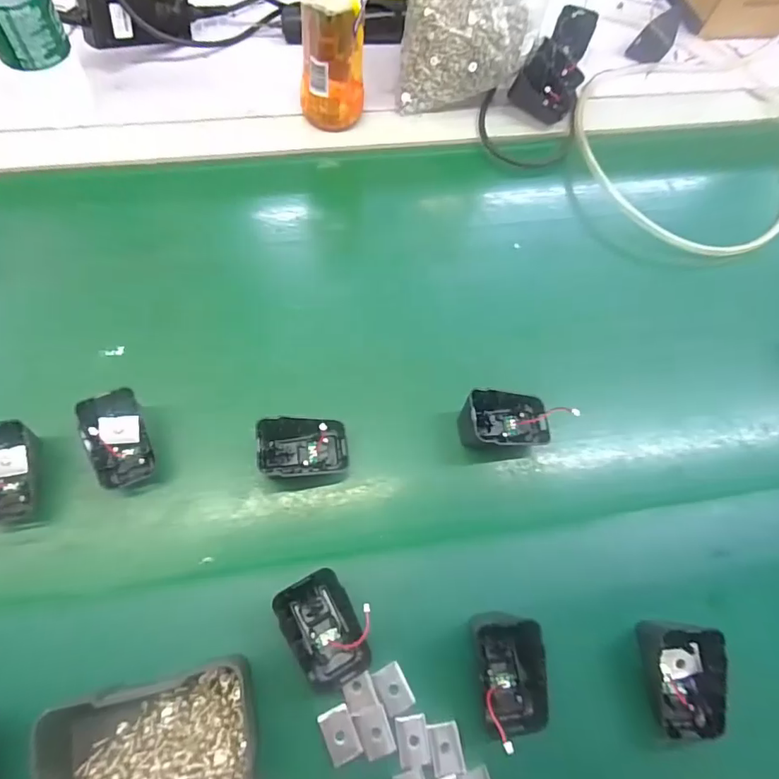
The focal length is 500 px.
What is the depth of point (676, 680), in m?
0.32
